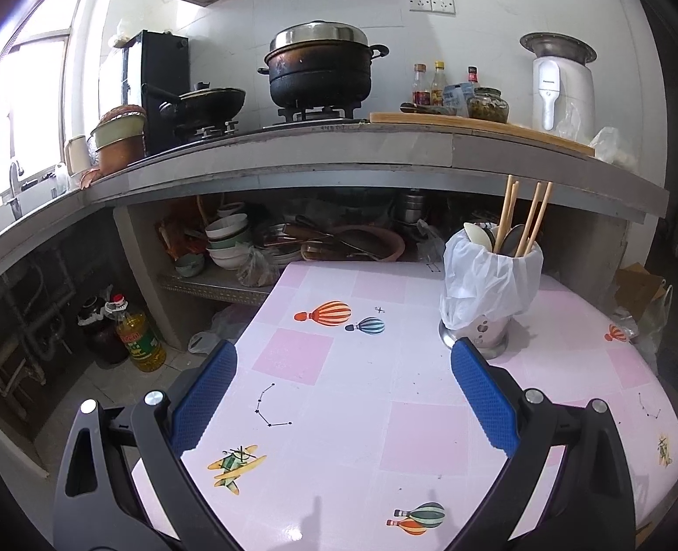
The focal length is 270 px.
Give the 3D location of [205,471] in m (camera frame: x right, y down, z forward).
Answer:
(-0.150, 0.221, 0.213)

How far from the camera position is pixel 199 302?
105.7 centimetres

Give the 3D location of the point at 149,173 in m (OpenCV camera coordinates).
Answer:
(-0.481, -0.252, 0.520)

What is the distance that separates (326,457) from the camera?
24.3cm

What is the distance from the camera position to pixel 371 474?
8.78 inches

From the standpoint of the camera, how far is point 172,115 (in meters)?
0.581

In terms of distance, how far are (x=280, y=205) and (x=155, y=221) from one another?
533 mm

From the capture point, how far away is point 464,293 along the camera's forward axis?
1.042ft

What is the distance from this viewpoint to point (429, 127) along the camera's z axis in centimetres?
35.7

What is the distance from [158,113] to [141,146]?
0.611 feet

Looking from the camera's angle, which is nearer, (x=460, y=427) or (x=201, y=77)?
(x=460, y=427)

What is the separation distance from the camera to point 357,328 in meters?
0.425

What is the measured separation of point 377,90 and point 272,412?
983 mm

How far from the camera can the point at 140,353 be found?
837mm

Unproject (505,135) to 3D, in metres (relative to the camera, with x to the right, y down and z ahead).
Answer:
(0.266, -0.222, 0.326)

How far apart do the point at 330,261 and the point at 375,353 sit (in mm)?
309

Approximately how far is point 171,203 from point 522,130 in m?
1.109

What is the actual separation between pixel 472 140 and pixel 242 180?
17.80 inches

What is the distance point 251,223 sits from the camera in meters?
0.855

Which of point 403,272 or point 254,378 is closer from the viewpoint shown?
point 254,378

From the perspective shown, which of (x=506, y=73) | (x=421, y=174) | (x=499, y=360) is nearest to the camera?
(x=499, y=360)

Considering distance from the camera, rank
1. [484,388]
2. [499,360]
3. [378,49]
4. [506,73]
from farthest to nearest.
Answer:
[506,73] → [378,49] → [499,360] → [484,388]
